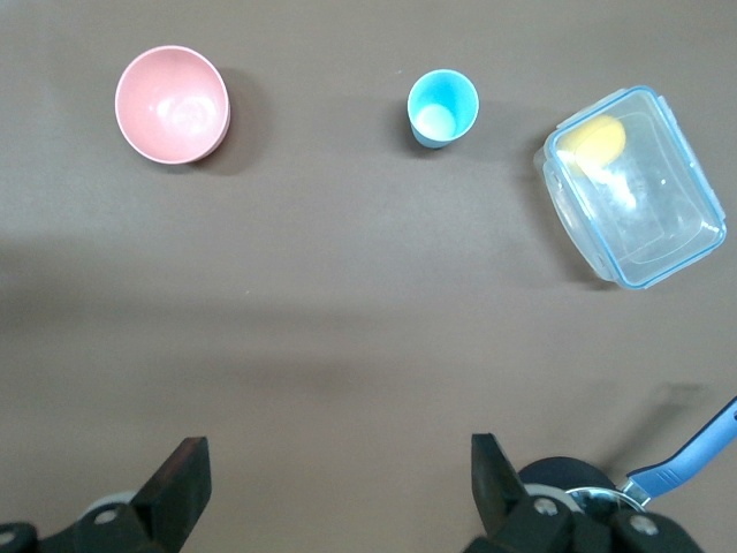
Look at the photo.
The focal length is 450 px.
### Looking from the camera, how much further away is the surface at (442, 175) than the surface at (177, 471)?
441 millimetres

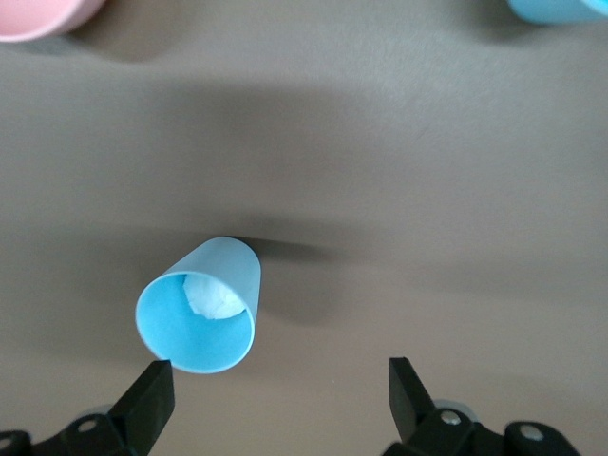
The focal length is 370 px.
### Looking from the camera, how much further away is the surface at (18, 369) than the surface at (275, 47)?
127 millimetres

